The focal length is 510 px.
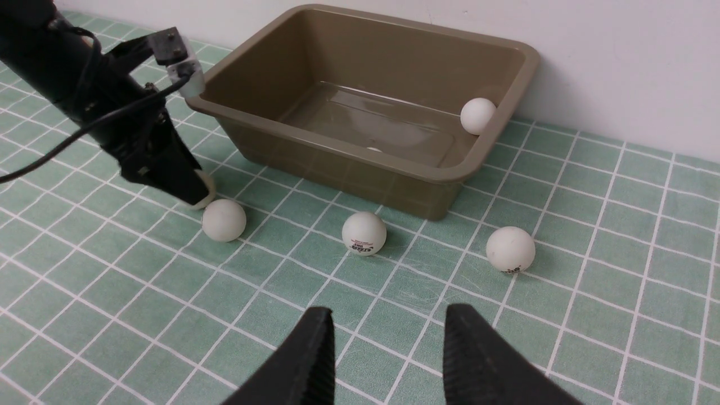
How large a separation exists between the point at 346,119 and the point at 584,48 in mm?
268

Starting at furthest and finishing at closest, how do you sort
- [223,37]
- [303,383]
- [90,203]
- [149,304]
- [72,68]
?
1. [223,37]
2. [90,203]
3. [149,304]
4. [72,68]
5. [303,383]

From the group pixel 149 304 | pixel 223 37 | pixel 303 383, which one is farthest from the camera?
pixel 223 37

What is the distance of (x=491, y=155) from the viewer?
554mm

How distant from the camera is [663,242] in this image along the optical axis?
1.505ft

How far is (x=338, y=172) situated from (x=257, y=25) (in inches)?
12.74

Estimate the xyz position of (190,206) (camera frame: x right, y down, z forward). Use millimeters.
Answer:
(-185, -6, 525)

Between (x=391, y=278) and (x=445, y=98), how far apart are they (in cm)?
25.4

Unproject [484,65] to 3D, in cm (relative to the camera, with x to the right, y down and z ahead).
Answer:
(12.3, -15.8, 55.2)

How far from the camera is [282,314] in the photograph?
431mm

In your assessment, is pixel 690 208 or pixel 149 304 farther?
pixel 690 208

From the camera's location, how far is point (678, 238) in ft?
1.512

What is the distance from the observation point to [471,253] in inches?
18.24

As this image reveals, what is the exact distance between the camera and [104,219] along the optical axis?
20.55 inches

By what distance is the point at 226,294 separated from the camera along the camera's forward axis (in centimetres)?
44.9

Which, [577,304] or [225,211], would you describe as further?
[225,211]

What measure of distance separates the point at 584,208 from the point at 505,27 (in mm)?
204

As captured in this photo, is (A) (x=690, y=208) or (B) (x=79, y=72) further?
(A) (x=690, y=208)

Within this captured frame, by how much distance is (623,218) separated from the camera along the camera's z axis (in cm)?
48.2

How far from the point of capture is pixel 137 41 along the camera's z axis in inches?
16.10

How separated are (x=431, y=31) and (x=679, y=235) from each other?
0.319m

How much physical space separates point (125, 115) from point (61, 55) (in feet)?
0.190

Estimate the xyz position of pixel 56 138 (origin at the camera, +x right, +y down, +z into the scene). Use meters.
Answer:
(-0.382, -0.089, 0.623)
